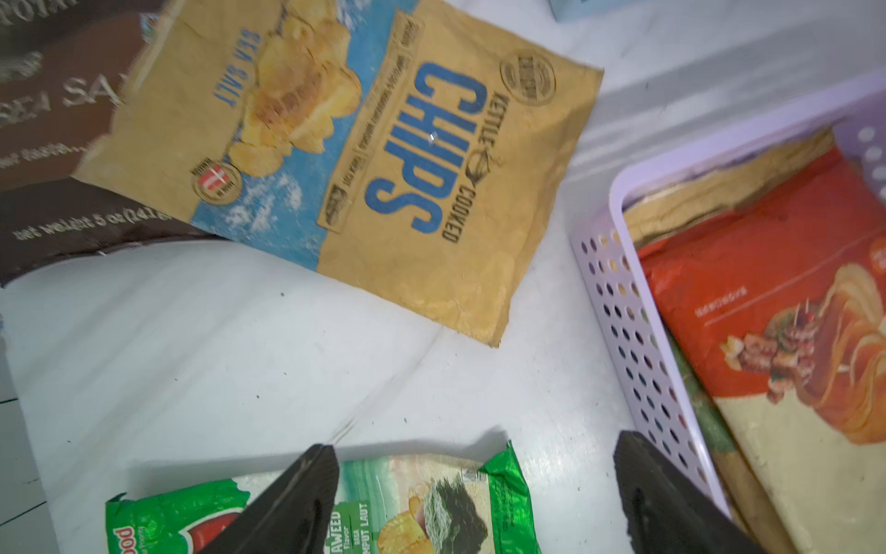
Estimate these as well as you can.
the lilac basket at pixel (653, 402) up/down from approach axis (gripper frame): Down: 65 millimeters
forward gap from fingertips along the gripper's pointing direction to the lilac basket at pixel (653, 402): 79 millimeters
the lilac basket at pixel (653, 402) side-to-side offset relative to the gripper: Right: 123 millimeters
